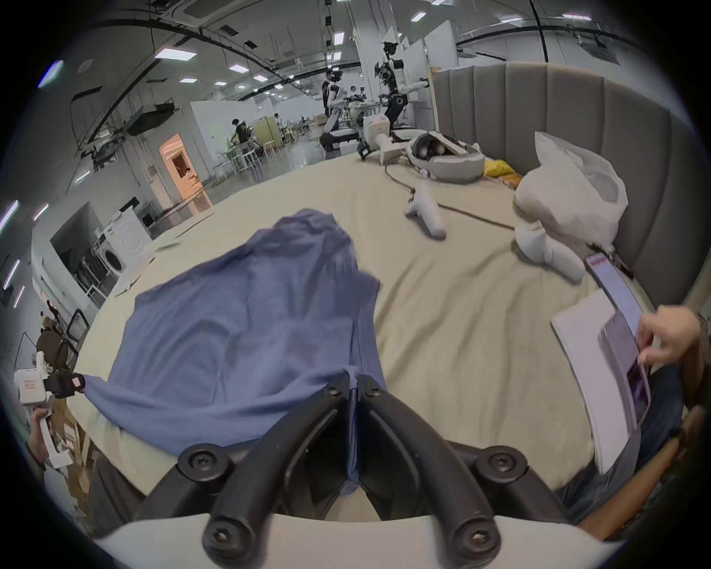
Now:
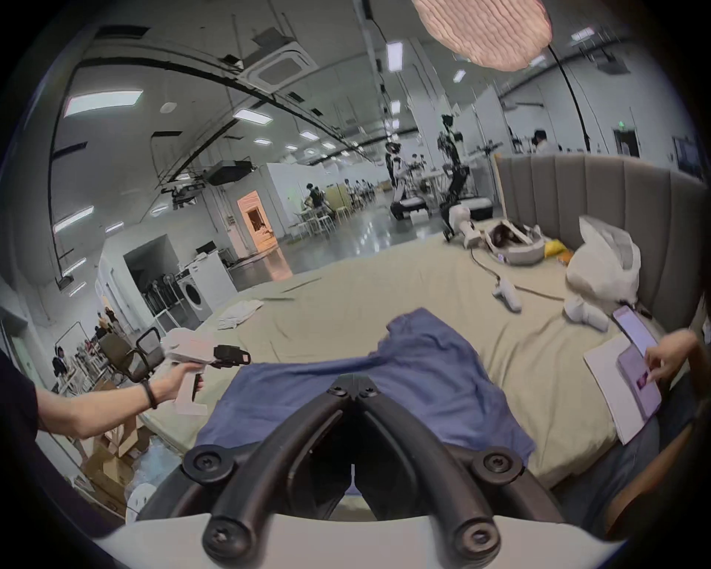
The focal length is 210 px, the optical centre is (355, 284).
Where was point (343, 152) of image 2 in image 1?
[277, 85]
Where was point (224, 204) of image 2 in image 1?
[145, 154]
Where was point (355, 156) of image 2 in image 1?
[290, 90]
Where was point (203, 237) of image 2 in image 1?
[126, 195]
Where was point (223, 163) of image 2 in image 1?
[143, 109]
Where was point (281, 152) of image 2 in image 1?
[209, 90]
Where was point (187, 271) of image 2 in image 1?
[103, 236]
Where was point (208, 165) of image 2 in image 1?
[128, 114]
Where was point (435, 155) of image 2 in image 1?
[373, 85]
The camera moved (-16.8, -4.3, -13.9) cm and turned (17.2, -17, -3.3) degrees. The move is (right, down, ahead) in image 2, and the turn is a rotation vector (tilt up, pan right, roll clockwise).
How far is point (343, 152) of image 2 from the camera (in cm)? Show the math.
Match in image 1: (277, 85)
Lens distortion: too large to triangulate
Estimated depth ≈ 685.2 cm
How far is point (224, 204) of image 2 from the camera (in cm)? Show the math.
Match in image 1: (145, 154)
Lens distortion: too large to triangulate
Estimated depth ≈ 687.7 cm
